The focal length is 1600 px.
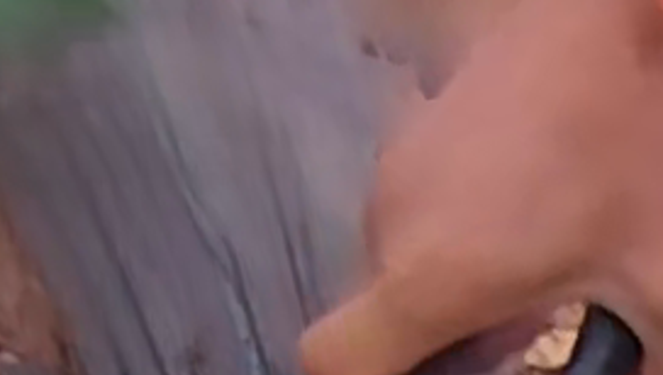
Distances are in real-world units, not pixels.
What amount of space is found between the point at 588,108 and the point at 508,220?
3.1cm

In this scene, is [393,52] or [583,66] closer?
[583,66]

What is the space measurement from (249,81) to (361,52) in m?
0.067

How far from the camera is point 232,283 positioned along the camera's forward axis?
1.981ft

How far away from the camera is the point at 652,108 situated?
13.85 inches

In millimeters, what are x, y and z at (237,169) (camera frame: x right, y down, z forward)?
(-38, -7, 652)

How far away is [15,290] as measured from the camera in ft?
1.886

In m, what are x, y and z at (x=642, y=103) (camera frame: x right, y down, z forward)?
(0.069, -0.019, 0.352)

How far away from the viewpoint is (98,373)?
55.7 cm

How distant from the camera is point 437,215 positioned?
0.366 metres

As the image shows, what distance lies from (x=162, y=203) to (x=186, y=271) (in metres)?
0.037

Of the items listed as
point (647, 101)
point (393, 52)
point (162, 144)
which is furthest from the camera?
point (393, 52)

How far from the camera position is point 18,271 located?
0.581 m

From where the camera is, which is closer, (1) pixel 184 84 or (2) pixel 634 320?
(2) pixel 634 320

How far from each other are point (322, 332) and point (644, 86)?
0.100 m

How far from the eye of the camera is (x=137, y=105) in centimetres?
65.9

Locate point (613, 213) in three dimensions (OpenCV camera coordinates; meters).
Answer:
(0.063, 0.006, 0.357)

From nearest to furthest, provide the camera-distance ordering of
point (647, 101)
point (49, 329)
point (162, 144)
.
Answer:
point (647, 101) → point (49, 329) → point (162, 144)

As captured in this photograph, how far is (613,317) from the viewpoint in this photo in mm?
373

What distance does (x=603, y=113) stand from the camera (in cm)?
35.4

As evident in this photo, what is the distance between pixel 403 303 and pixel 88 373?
215 mm

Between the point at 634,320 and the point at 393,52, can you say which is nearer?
the point at 634,320

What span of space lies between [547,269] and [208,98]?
338 millimetres
